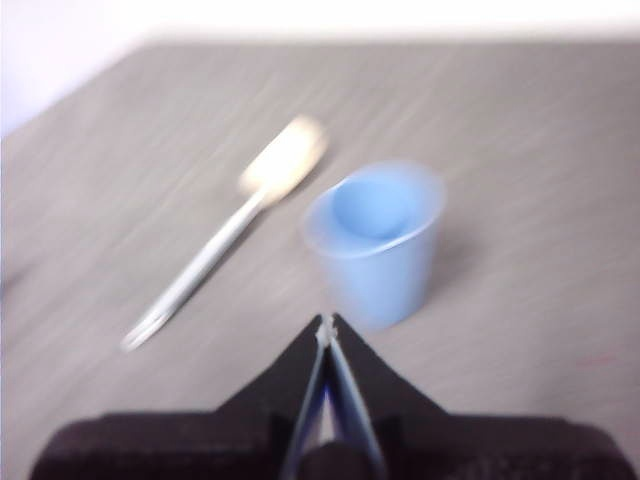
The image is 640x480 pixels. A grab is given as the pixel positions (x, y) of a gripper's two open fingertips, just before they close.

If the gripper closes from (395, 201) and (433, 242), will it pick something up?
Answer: No

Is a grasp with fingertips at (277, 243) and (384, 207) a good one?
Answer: No

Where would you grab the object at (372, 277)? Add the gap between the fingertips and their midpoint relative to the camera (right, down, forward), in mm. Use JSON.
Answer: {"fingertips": [[314, 240], [432, 221]], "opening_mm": 90, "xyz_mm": [34, -6, 341]}

